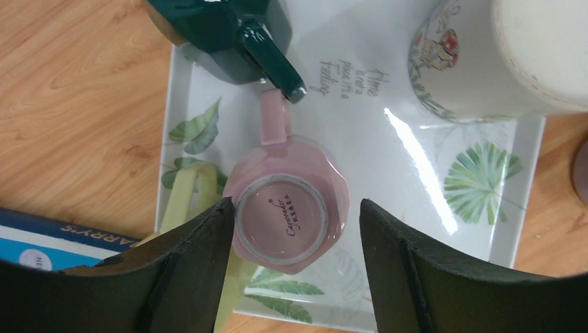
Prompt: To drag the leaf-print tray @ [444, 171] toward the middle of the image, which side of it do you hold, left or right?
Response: left

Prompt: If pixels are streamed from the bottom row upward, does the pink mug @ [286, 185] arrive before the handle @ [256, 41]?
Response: yes

